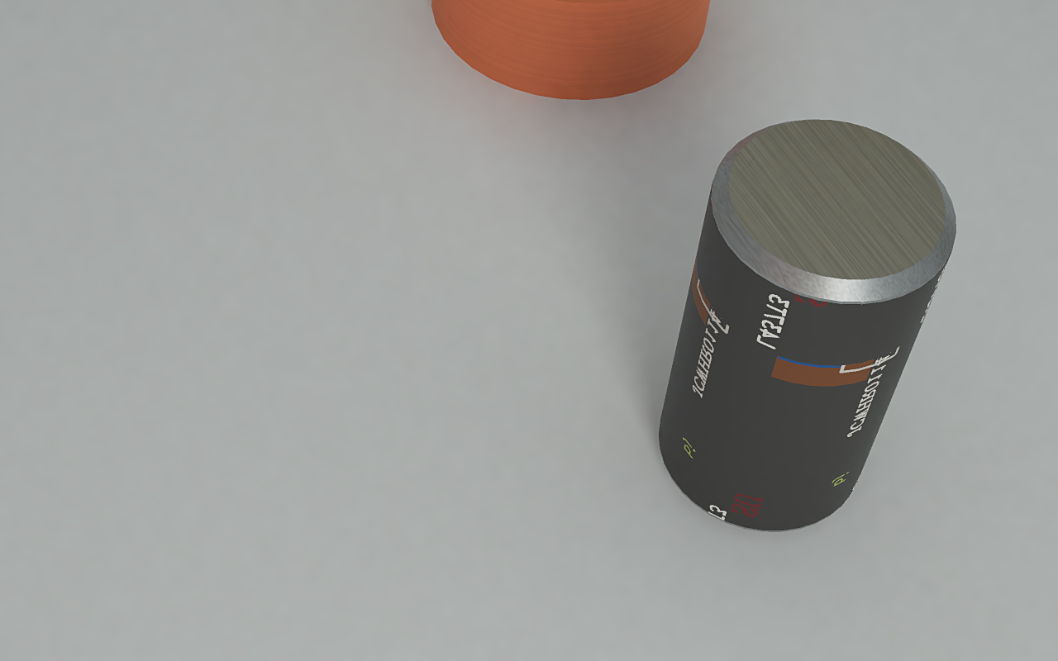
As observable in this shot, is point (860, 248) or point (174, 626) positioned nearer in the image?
point (860, 248)

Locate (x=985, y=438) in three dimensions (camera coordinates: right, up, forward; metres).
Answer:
(0.151, -0.036, 0.533)

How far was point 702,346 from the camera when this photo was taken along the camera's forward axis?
18.00 inches

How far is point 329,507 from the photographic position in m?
0.50

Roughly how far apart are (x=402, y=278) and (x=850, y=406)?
177mm

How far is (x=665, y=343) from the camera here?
1.804ft

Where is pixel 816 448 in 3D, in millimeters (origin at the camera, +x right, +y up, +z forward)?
(83, -34, 465)

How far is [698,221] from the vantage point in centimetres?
58.6

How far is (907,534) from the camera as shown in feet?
1.67

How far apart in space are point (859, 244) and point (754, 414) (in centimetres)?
6.4

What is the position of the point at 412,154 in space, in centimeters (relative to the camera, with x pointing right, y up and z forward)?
(-4.3, 6.6, 59.8)

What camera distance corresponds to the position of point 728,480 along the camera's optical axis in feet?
1.59

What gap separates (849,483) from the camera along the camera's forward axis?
19.55 inches

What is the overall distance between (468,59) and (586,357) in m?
0.15

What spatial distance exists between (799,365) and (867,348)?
0.02 meters

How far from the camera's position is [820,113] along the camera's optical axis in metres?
0.62

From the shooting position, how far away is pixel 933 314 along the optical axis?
565mm

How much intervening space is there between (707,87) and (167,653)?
0.30 m

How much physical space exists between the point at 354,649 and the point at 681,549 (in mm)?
106

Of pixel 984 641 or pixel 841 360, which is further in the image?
pixel 984 641
